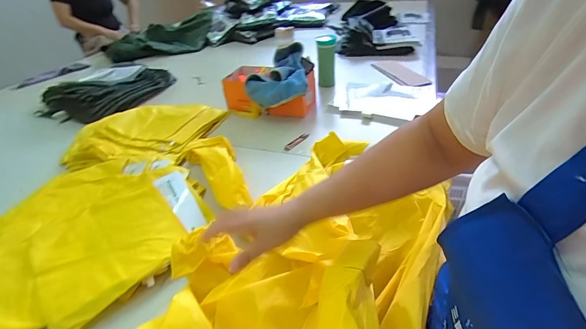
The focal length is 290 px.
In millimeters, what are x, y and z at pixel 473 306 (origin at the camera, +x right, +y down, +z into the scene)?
(139, 110, 223)

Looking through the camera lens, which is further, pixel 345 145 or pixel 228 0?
pixel 228 0

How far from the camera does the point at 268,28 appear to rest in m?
2.086

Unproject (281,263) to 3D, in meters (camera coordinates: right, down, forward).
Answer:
(-0.020, 0.169, 0.491)

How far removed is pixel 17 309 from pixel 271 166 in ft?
1.912

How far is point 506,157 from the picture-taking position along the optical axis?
0.196 meters

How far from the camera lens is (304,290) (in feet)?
1.426

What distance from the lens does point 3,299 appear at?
505 mm

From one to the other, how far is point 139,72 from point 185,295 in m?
1.127

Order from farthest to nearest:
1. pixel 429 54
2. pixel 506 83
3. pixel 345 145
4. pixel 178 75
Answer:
1. pixel 429 54
2. pixel 178 75
3. pixel 345 145
4. pixel 506 83

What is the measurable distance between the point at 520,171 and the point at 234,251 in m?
0.428

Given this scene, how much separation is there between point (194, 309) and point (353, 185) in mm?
293

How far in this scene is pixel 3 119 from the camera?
1.071m

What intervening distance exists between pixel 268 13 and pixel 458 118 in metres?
2.165

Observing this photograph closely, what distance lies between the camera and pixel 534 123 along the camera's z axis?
0.609ft

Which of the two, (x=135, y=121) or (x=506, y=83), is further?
(x=135, y=121)

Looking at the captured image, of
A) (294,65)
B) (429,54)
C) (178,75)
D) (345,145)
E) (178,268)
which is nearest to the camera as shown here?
(178,268)

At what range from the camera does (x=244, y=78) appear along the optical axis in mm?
1033

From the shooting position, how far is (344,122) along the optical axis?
98.6 centimetres

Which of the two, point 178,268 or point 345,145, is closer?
point 178,268

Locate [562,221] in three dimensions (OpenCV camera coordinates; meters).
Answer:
(0.144, 0.030, 0.155)

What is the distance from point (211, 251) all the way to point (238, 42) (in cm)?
175.4

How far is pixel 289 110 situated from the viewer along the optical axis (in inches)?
42.55
